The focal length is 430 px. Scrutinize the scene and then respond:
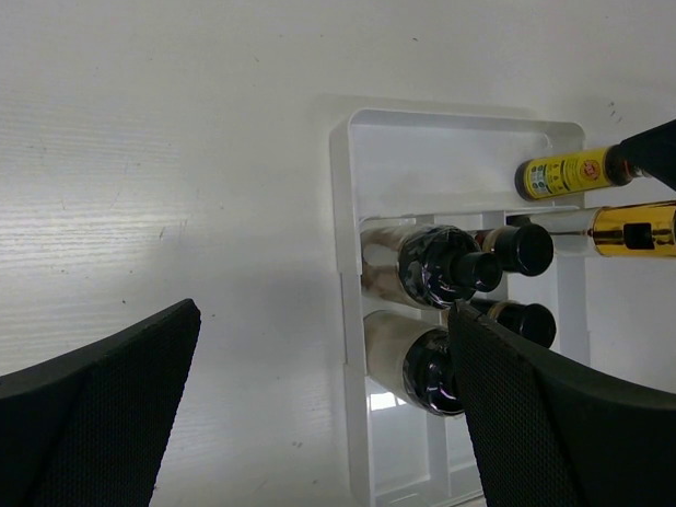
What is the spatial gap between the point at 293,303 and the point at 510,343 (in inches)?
11.02

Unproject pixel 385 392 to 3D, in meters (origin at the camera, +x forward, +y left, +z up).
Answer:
(0.400, -0.044, -0.130)

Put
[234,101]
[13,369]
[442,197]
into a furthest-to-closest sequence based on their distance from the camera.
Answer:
[442,197]
[234,101]
[13,369]

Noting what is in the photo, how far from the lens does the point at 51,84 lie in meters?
0.301

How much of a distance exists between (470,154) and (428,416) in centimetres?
26.4

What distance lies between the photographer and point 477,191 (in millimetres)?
439

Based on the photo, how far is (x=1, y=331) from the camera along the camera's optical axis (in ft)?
0.955

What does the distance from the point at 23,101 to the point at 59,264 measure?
11.5 centimetres

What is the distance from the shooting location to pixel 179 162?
1.095 feet

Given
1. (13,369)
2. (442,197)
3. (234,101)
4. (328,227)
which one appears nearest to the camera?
(13,369)

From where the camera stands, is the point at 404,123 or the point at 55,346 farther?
the point at 404,123

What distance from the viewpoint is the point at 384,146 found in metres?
0.399

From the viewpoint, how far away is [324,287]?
1.246 feet

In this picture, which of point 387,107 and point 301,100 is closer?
point 301,100

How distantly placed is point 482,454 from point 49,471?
9.5 centimetres

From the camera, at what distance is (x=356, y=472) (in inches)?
15.13

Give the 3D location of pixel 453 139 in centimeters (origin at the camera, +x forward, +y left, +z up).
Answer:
(42.8, -11.5, 11.3)

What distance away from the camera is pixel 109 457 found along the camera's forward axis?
91mm

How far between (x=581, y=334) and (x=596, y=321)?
0.233ft

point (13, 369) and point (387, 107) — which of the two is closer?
point (13, 369)

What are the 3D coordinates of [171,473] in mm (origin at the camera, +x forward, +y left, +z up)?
(333, 131, -173)

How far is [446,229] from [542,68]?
0.986ft

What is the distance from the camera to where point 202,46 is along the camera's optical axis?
0.339 meters
